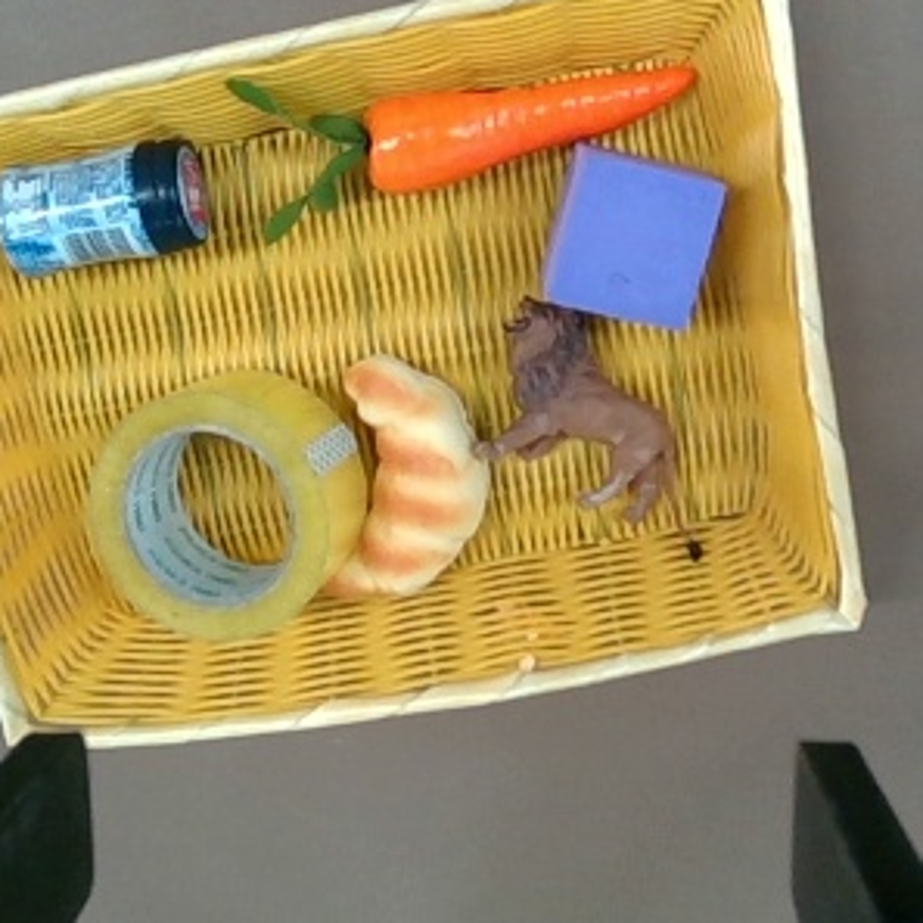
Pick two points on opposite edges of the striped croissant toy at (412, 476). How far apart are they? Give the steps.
Real size ≈ 10.1 cm
Edges: (403, 594), (420, 374)
Apparent size = √((420 − 403)² + (594 − 374)²) = 221 px
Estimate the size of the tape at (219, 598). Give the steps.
Real size ≈ 12.0 cm
Edges: (129, 599), (325, 403)
Apparent size = √((325 − 129)² + (599 − 403)²) = 277 px
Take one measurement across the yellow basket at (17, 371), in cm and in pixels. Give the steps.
Real size ≈ 29.1 cm
Edges: (298, 33), (438, 705)
Apparent size = √((438 − 298)² + (705 − 33)²) = 686 px
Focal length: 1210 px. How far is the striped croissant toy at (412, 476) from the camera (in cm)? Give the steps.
Distance = focal length × real size / apparent size = 1210 × 10.1 / 221 = 55.3 cm
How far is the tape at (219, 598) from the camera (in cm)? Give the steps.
Distance = focal length × real size / apparent size = 1210 × 12.0 / 277 = 52.4 cm
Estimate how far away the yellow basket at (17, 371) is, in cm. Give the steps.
Distance = focal length × real size / apparent size = 1210 × 29.1 / 686 = 51.3 cm
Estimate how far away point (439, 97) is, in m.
0.501
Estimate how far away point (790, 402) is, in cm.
50.9
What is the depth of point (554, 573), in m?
0.563
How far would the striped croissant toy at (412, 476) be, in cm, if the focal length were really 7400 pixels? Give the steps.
Distance = focal length × real size / apparent size = 7400 × 10.1 / 221 = 338.2 cm
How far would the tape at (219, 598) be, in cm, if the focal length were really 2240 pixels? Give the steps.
Distance = focal length × real size / apparent size = 2240 × 12.0 / 277 = 97.0 cm
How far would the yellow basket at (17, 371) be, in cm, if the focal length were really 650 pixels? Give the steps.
Distance = focal length × real size / apparent size = 650 × 29.1 / 686 = 27.6 cm
